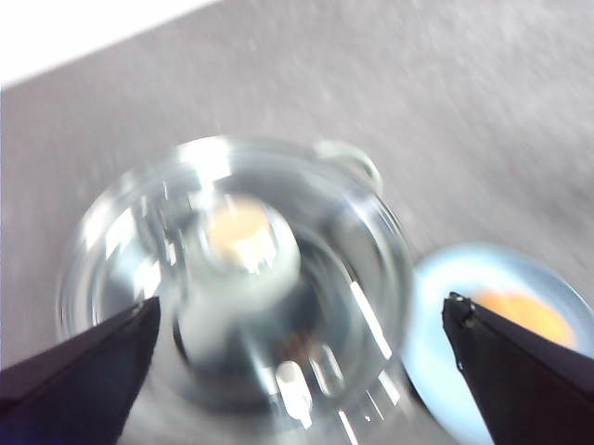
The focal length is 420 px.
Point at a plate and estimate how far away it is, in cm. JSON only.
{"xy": [465, 269], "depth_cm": 44.7}
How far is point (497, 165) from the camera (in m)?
0.53
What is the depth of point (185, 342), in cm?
35.9
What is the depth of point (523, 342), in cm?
9.6
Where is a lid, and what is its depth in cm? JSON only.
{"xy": [269, 249], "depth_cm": 25.0}
